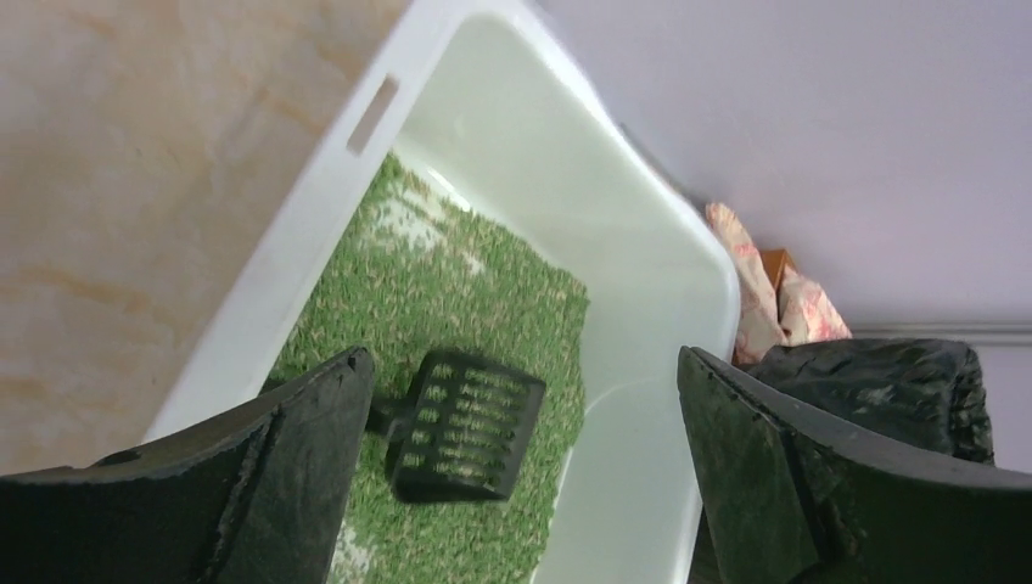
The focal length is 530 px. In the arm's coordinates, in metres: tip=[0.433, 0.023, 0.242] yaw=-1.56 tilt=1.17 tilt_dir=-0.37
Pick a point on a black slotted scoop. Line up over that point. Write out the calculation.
Black slotted scoop: pixel (456, 428)
Where the gripper would land: (285, 367)
Gap right in the image ≈ 0.105 m
Gap up in the image ≈ -0.039 m
Image right, in the arm's axes = (cos(yaw), sin(yaw)) = (cos(-1.56), sin(-1.56)) = (0.011, -1.000)
Image up, in the arm's axes = (-sin(yaw), cos(yaw)) = (1.000, 0.011)
Move = gap right × image right + gap up × image up = 0.105 × (0.011, -1.000) + (-0.039) × (1.000, 0.011) = (-0.038, -0.105) m
Target = tip + move = (0.433, 0.023) + (-0.038, -0.105) = (0.395, -0.082) m
Distance to move = √((-0.038)² + (-0.105)²) = 0.112 m
Lined up to begin with (within 0.02 m)? 0.112 ≥ 0.02, so no
